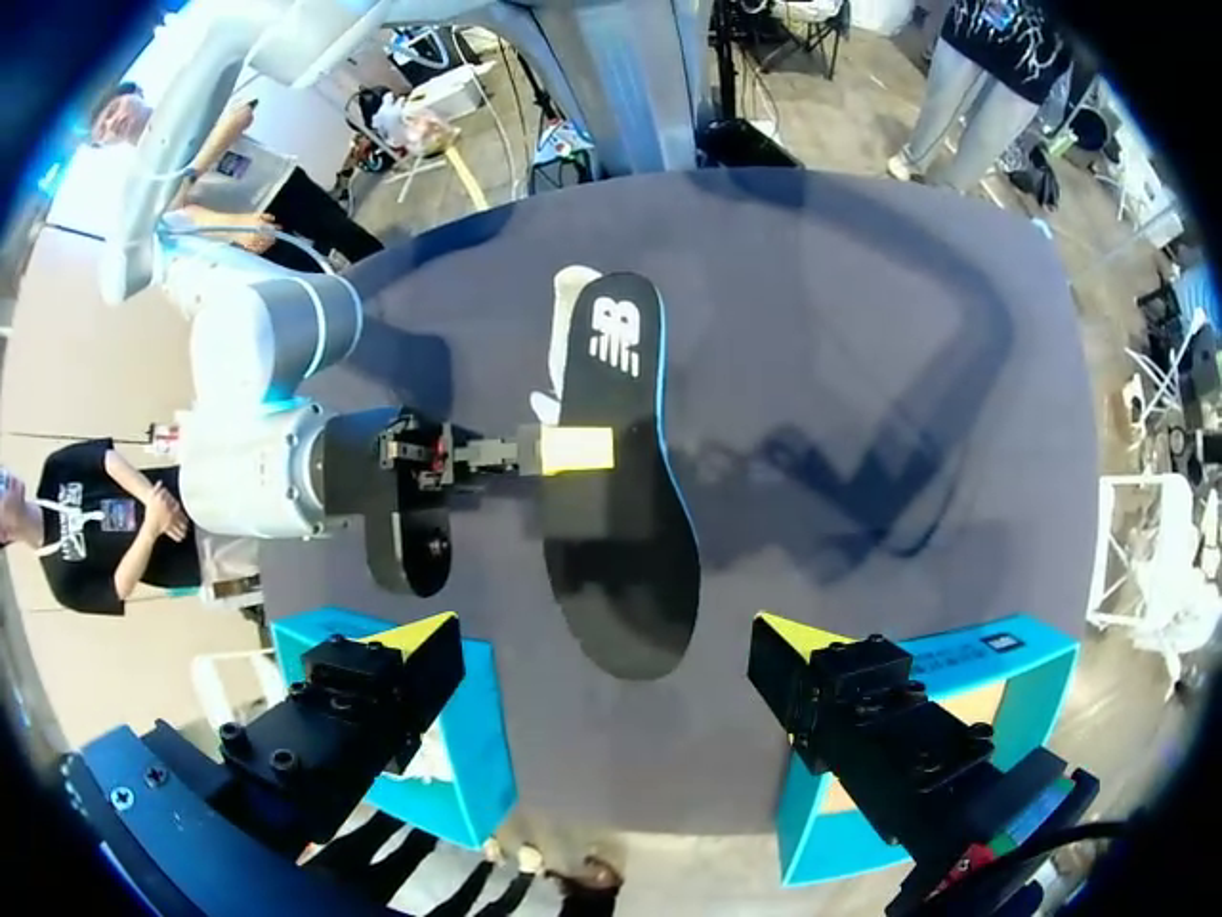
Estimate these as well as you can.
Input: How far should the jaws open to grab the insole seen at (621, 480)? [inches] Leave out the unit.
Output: 2.9
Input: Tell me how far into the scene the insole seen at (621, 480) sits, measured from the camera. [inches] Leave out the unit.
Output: 8.7
